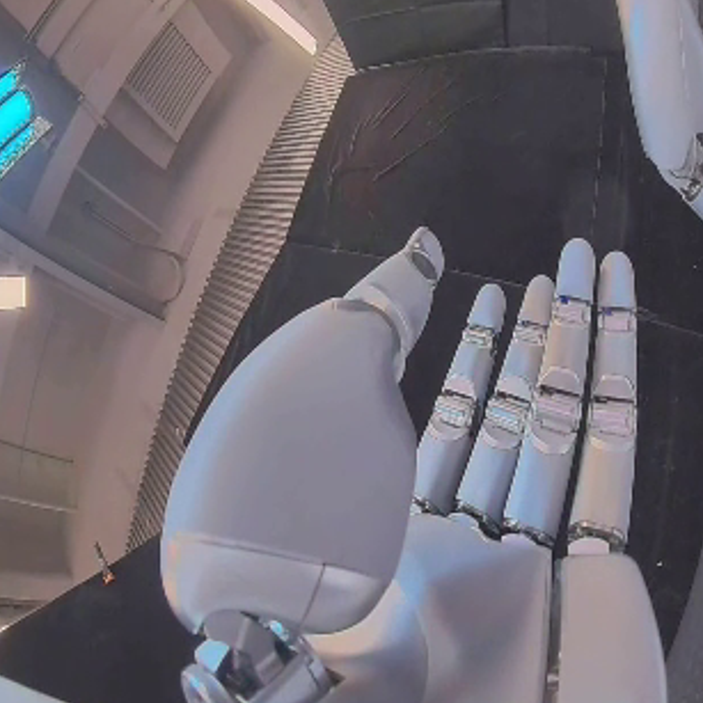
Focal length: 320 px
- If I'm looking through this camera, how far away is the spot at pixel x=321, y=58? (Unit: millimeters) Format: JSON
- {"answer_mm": 1637}
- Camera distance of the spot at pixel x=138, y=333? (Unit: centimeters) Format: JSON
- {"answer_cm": 155.6}
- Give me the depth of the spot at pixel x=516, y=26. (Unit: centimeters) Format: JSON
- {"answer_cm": 77.6}
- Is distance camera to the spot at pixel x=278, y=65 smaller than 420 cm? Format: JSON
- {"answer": true}
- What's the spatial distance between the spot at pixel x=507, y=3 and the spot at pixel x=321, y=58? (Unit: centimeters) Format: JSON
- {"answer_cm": 128.0}
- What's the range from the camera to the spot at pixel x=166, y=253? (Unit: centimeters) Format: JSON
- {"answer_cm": 164.5}
